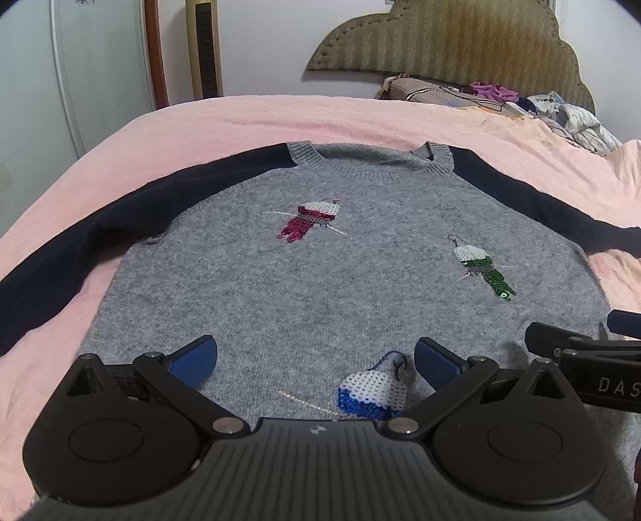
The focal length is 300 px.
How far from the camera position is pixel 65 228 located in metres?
0.255

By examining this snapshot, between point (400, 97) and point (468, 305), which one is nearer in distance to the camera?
point (468, 305)

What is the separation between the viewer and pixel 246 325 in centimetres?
17.7

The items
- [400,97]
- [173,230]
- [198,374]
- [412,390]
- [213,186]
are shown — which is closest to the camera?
[198,374]

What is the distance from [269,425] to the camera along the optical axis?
0.199 feet

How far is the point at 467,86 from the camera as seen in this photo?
1.270 meters

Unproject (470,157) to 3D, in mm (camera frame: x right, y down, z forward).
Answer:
(215, -157, 356)

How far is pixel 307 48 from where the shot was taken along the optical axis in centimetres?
116.8

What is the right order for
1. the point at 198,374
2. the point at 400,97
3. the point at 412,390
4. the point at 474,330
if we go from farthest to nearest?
the point at 400,97, the point at 474,330, the point at 412,390, the point at 198,374

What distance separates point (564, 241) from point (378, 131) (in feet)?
1.040

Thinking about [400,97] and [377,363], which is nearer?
[377,363]

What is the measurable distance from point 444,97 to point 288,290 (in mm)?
1101

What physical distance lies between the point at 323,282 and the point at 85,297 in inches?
7.57

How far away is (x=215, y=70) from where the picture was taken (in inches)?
40.73

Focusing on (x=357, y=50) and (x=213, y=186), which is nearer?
(x=213, y=186)

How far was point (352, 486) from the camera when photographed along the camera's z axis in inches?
1.71

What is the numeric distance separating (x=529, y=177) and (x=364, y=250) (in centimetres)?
34.8

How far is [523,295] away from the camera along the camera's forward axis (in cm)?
19.7

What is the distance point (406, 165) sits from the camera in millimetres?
346

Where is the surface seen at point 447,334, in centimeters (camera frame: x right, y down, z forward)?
(8.3, 4.1, 17.4)

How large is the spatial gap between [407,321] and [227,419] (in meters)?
0.143

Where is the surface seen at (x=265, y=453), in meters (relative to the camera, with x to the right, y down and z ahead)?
(-0.010, 0.037, 0.052)

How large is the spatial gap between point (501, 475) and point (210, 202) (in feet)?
0.955
